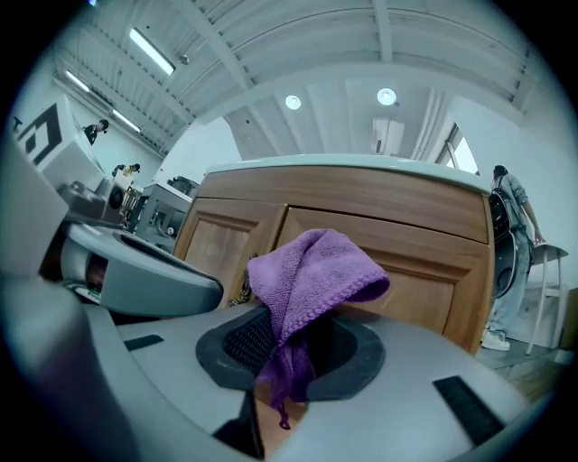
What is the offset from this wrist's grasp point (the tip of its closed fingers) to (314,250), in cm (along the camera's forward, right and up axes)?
(0.1, 2.6, 3.9)

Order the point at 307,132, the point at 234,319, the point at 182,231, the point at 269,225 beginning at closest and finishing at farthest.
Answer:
the point at 234,319
the point at 269,225
the point at 182,231
the point at 307,132

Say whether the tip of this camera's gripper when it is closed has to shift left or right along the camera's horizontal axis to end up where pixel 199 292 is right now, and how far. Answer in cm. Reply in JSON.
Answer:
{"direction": "left", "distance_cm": 5.3}

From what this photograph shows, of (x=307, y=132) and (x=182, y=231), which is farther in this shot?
(x=307, y=132)

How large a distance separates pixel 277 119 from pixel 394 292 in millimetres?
6179

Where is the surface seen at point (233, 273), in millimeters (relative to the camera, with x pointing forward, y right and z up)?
(194, -89, -63)

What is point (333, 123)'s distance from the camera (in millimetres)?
4019

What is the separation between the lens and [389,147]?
391.1cm

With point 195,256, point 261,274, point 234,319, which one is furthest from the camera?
point 195,256

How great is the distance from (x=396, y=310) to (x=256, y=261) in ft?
0.491

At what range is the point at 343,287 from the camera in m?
0.068

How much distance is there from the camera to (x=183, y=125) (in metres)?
2.293

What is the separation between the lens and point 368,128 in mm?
3697

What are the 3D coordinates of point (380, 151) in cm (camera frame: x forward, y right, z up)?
(414.8, 335.9, 307.8)

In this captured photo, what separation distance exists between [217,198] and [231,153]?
484.7 centimetres

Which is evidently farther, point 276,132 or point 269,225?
point 276,132

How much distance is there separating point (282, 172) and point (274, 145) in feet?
22.167

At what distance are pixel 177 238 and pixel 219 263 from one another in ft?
0.603

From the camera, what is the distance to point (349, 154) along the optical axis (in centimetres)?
17.7

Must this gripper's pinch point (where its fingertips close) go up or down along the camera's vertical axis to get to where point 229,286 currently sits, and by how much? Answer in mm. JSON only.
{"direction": "down", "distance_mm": 29}

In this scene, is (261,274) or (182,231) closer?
(261,274)

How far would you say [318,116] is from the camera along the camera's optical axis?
395.3 centimetres

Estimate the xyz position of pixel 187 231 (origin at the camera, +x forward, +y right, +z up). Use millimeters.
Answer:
(276, -246, 3)

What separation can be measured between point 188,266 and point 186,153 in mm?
3620

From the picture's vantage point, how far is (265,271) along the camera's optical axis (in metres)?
0.106

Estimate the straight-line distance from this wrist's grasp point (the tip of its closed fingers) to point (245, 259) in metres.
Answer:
0.101

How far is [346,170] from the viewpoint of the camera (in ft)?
0.563
